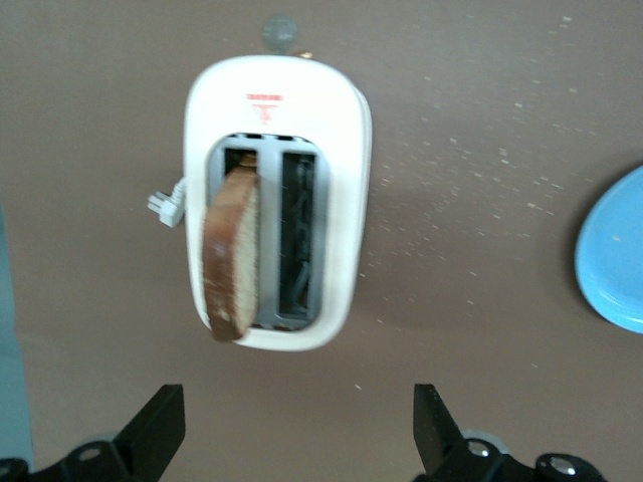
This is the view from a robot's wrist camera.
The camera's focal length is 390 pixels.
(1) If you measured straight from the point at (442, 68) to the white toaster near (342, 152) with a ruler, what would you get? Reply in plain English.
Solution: The distance separating the point at (442, 68) and the white toaster near (342, 152) is roughly 19.7 cm.
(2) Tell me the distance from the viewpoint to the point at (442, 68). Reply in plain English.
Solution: Seen from the camera, the point at (442, 68) lies at a depth of 38.4 cm.
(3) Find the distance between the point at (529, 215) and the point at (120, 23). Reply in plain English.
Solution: The actual distance between the point at (529, 215) and the point at (120, 23) is close to 47.8 cm.
